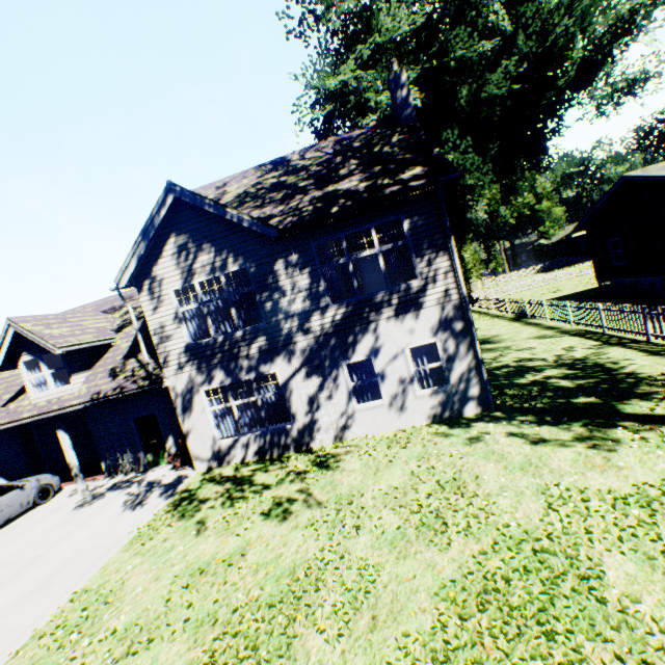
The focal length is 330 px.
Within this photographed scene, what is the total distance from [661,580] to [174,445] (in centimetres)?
1385

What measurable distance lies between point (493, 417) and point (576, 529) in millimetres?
4560

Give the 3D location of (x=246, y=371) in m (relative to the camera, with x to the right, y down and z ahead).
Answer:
(-2.84, 1.29, 11.03)

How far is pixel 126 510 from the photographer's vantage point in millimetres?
10227

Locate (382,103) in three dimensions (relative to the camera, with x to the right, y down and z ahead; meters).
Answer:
(4.67, -21.23, 30.81)

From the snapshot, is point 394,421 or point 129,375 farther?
point 129,375

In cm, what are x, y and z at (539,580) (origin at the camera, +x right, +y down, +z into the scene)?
(281, 335, 450)

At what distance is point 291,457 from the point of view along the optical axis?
422 inches

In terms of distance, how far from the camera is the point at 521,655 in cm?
375

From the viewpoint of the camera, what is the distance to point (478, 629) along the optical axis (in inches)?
163

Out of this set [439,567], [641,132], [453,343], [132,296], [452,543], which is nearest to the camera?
[439,567]

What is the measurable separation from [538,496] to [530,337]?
515 inches

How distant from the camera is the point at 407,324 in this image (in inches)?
397

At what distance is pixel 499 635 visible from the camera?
4.01 m

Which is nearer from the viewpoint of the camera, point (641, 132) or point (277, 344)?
point (277, 344)

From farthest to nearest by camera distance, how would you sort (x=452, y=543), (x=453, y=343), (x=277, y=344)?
(x=277, y=344), (x=453, y=343), (x=452, y=543)

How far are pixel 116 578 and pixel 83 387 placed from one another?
7729 mm

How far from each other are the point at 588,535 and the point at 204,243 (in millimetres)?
11433

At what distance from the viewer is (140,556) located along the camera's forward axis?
7676 millimetres

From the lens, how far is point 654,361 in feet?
33.7

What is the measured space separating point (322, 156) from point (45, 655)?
50.6 feet

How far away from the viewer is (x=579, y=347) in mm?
13445

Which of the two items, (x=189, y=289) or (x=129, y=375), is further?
(x=129, y=375)
